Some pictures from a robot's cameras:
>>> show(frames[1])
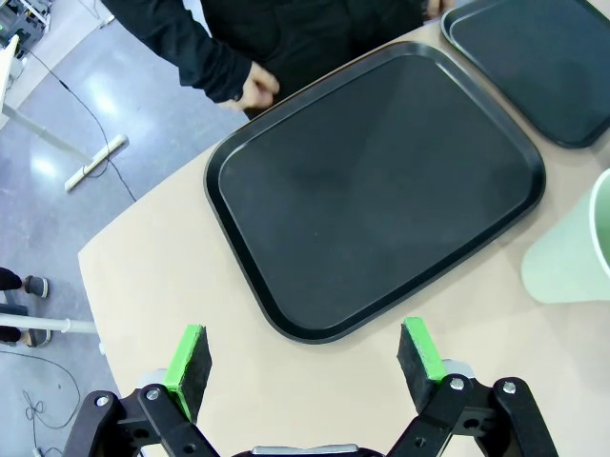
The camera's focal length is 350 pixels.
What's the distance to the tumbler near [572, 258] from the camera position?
~18.6 cm
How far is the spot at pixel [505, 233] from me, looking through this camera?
~31.3 cm
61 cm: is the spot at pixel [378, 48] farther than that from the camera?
no
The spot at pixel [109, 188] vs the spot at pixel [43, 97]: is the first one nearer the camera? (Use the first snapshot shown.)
yes
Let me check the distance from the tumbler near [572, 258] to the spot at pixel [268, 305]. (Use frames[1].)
~27.2 cm
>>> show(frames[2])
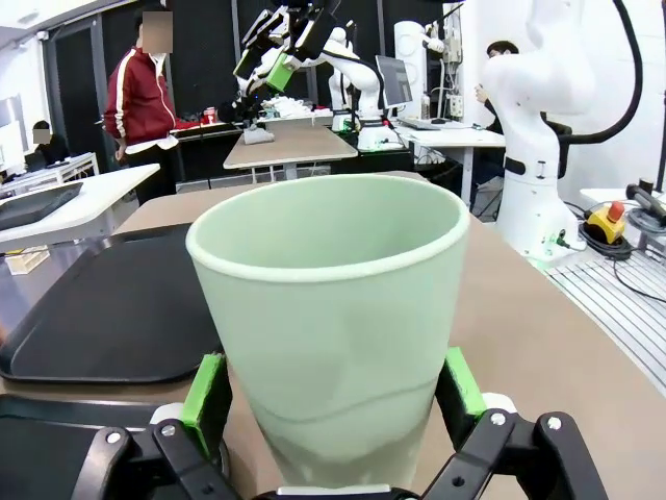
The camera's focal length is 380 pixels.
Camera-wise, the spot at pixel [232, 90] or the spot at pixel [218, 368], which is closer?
the spot at pixel [218, 368]
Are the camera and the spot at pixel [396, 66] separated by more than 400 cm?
no
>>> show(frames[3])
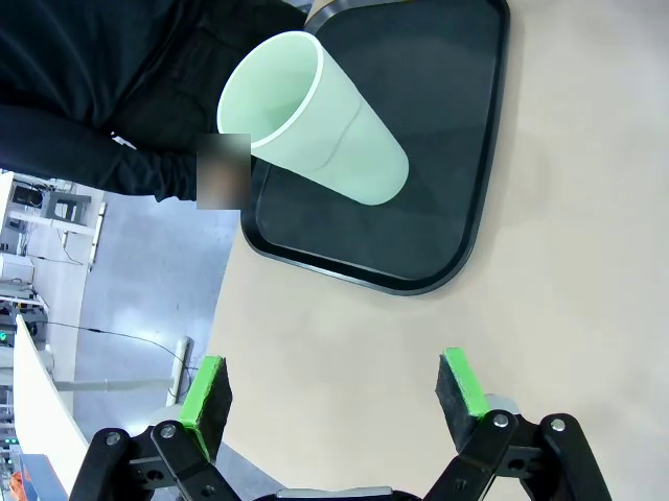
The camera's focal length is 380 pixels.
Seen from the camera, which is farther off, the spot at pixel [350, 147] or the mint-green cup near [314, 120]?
the spot at pixel [350, 147]
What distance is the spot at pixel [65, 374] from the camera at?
~263.7 cm
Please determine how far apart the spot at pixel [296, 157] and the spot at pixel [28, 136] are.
~40.1 cm
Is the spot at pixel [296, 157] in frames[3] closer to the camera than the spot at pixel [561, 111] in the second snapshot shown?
yes
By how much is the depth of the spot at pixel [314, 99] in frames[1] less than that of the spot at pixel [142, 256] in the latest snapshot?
171.5 cm
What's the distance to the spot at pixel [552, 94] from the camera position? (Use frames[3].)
~26.8 cm
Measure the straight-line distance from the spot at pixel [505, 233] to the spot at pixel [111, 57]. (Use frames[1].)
~252.8 cm
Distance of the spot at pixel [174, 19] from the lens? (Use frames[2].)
~348.2 cm
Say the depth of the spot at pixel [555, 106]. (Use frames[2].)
~55.4 cm
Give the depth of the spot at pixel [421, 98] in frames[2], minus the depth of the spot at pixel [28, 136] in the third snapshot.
224.4 cm
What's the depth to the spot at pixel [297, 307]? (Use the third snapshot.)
~37.2 cm
